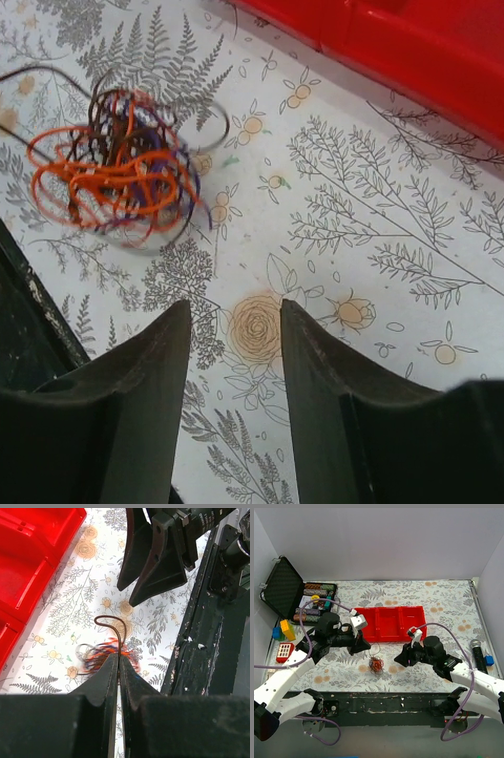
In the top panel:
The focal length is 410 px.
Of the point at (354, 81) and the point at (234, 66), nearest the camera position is the point at (354, 81).
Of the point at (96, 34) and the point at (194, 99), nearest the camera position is the point at (194, 99).
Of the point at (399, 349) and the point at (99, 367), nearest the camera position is the point at (99, 367).
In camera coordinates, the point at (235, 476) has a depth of 9 inches.
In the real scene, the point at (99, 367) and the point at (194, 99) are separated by 10 inches, point to point.
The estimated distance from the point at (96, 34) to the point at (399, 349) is 13 inches.
